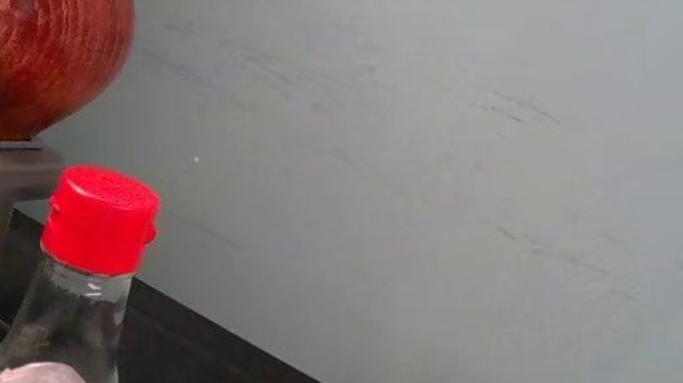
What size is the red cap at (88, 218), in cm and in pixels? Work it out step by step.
Physical size ≈ 3.0 cm
Endpoints: (51, 210), (155, 233)
Size in pixels = √((155 - 51)² + (233 - 210)²) = 107 px
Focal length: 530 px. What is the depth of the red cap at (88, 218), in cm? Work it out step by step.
Distance = focal length × physical size / size in pixels = 530 × 3.0 / 107 = 14.9 cm
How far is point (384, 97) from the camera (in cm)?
66.1
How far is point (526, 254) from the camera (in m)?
0.654
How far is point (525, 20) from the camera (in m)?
0.594
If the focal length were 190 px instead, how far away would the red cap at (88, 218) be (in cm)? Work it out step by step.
Distance = focal length × physical size / size in pixels = 190 × 3.0 / 107 = 5.3 cm
